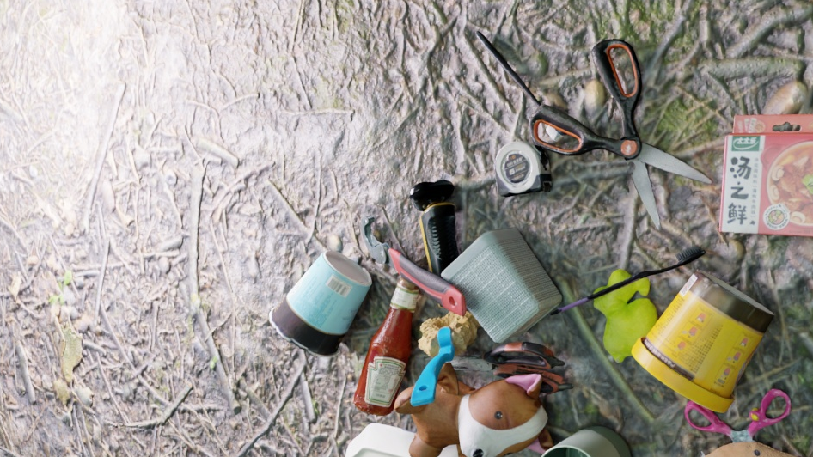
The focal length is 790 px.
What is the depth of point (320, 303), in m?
1.037
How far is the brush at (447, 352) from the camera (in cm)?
92.9
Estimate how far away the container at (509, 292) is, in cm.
95.9
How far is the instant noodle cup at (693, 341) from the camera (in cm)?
83.5
